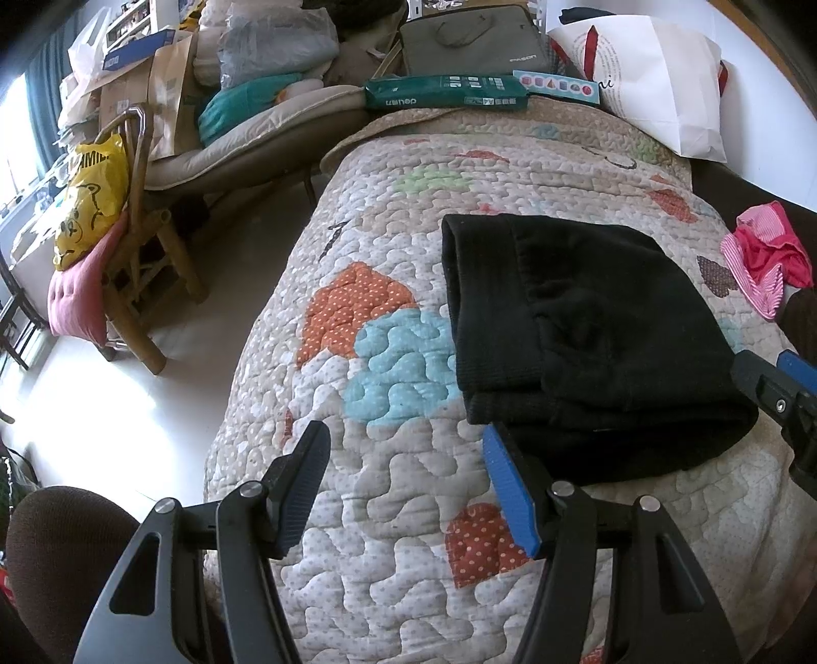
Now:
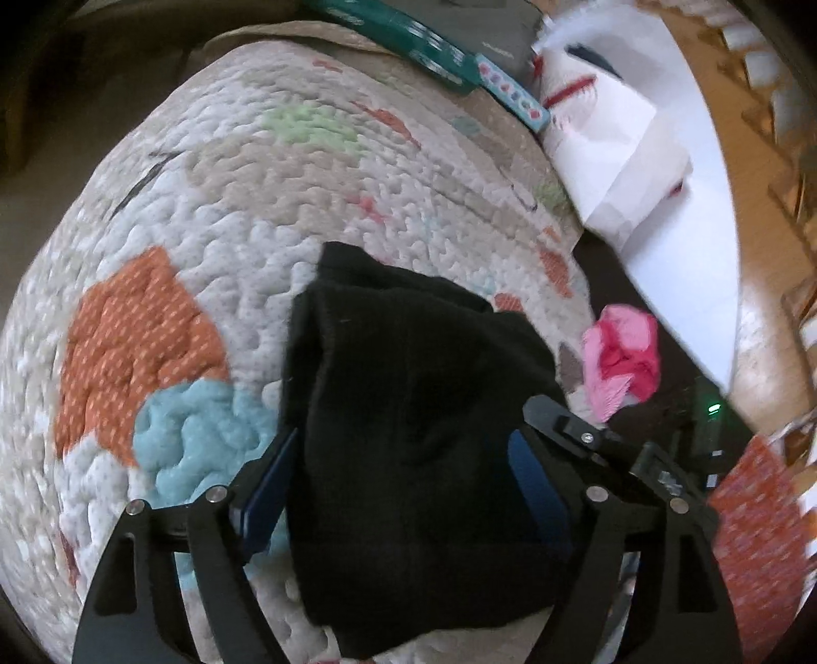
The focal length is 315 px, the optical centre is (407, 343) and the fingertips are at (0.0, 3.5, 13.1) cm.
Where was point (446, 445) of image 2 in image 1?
[561, 288]
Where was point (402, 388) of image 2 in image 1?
[515, 253]
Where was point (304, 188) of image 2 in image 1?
[437, 212]
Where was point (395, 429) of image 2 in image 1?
[519, 278]
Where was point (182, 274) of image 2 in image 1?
[376, 267]
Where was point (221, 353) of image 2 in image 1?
[409, 295]
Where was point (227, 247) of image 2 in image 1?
[400, 250]
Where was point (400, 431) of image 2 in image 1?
[522, 278]
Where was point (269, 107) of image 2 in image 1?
[392, 180]
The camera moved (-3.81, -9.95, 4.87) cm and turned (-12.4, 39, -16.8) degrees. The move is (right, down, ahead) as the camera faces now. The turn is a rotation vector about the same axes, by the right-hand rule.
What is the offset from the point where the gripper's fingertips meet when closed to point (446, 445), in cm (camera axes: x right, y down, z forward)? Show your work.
In image 1: (561, 288)
Lens distortion: large, but it has little effect on this depth
Corrected for the turn = (561, 288) rotated by (12.4, -39, 16.8) degrees = (358, 236)
Parallax in y = 236 - 445 = -209 px
Pixels from centre = 236 - 343 = -107 px
Depth = (focal length · move down - pixels from centre · move ahead) / parallax = (315 · (-9.95) - (-107) · 4.87) / (-209) = (-3134.25 - (-521.09)) / (-209) = -2613.16 / (-209) = 12.5 cm
Right of the camera ≈ 1.6 cm
Down from the camera ≈ 4.2 cm
From the fingertips = (right, down, depth) - fingertips = (1.6, 4.2, 12.5) - (0.0, 3.5, 13.1) = (1.6, 0.7, -0.6) cm
Would the fingertips close on that exact spot? yes
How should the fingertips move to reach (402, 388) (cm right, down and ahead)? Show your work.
In image 1: (515, 253)
Lens distortion: small
Corrected for the turn = (515, 253) rotated by (12.4, -39, 16.8) degrees = (329, 180)
Parallax in y = 180 - 388 = -208 px
Pixels from centre = 180 - 343 = -163 px
Depth = (focal length · move down - pixels from centre · move ahead) / parallax = (315 · (-9.95) - (-163) · 4.87) / (-208) = (-3134.25 - (-793.81)) / (-208) = -2340.44 / (-208) = 11.3 cm
Right of the camera = (x - centre x) · depth / focal length = (402 - 407) · 11.3 / 315 = -0.2 cm
Down from the camera = (y - centre y) · depth / focal length = (388 - 343) · 11.3 / 315 = 1.6 cm
From the fingertips = (right, down, depth) - fingertips = (-0.2, 1.6, 11.3) - (0.0, 3.5, 13.1) = (-0.2, -1.9, -1.8) cm
Would the fingertips close on that exact spot? no
